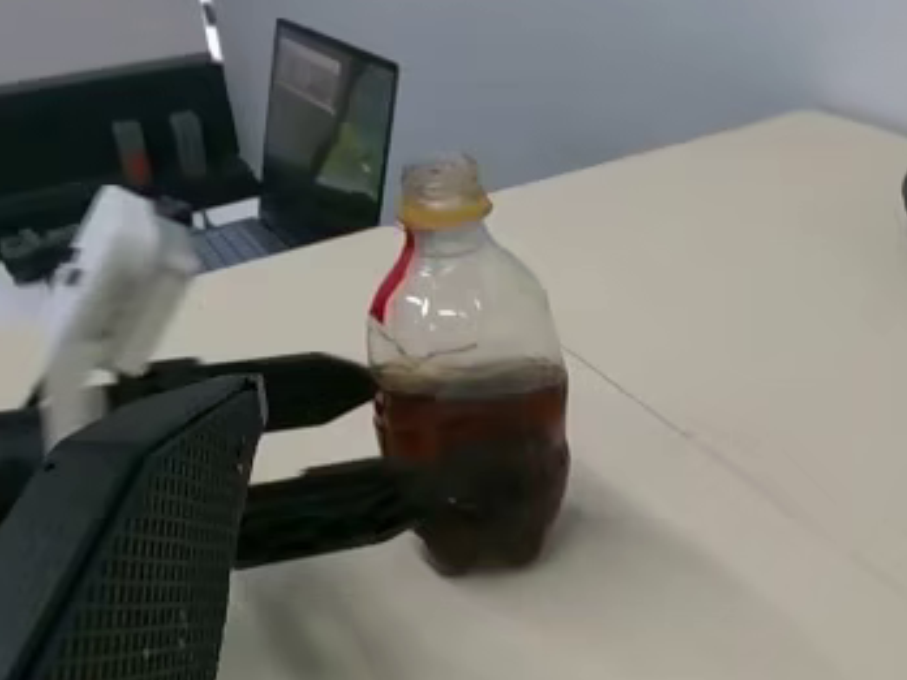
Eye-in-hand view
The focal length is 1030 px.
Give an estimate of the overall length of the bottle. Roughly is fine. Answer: About 15 centimetres.
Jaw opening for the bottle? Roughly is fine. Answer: About 6 centimetres.
